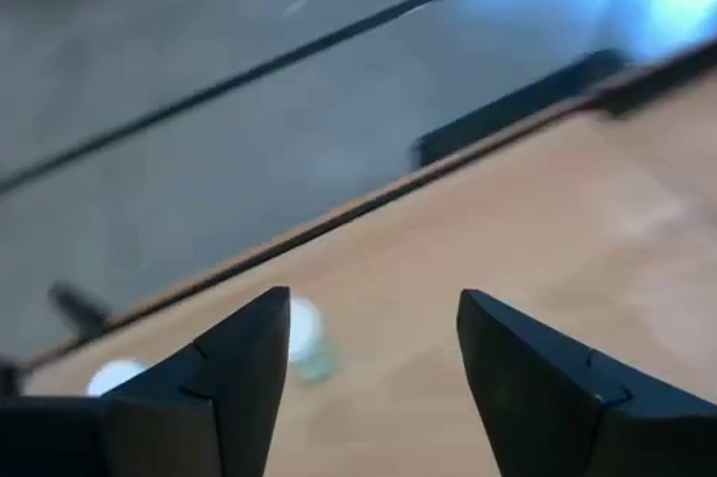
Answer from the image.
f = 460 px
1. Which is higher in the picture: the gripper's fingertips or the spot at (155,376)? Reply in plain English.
In the picture, the gripper's fingertips appear higher than the spot at (155,376).
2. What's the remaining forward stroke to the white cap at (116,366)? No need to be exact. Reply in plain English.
Depth-wise, along the approach, the white cap at (116,366) lies in front of the fingers by 7 cm.
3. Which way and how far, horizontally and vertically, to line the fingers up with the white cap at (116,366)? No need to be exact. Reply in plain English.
The alignment correction needed for the white cap at (116,366) in the gripper's frame is 11 cm left and 7 cm down.
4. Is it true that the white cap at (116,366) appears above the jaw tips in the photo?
No.
